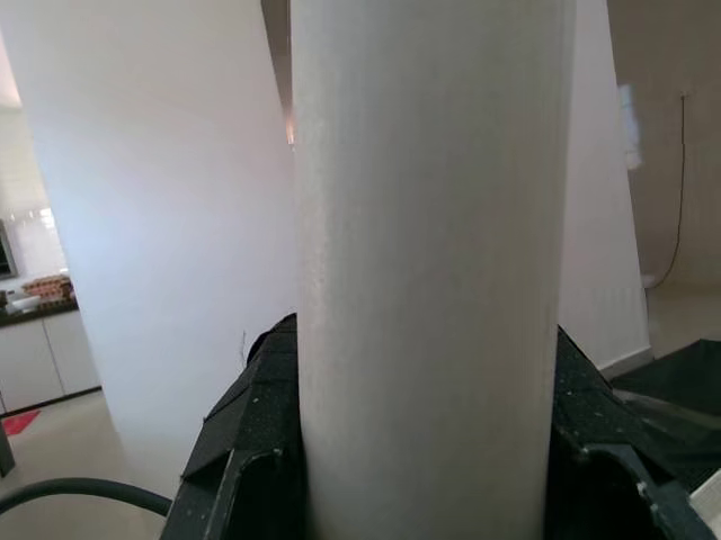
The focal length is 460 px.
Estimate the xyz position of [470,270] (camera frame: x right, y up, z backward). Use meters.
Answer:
(0.013, 0.000, -0.053)

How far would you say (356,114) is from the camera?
5.4cm

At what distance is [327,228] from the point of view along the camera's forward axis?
5.7 centimetres

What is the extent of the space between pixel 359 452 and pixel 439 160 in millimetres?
37

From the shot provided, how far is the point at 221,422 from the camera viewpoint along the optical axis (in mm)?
64

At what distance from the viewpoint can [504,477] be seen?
2.25 inches

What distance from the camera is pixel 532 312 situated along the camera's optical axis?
56mm

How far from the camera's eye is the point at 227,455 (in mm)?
58

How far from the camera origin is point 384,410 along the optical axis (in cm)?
5.4

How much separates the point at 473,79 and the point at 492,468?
0.047 meters

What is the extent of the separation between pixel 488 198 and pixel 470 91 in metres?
0.012

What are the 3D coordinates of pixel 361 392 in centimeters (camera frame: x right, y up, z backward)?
(0.0, -1.5, -5.5)

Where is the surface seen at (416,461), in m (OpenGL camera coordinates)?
(0.006, -0.023, -0.055)

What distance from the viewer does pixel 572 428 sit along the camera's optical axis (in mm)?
60

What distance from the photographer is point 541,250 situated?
0.056m

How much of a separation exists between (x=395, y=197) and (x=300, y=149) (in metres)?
0.017

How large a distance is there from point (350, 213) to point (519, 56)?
0.027 m
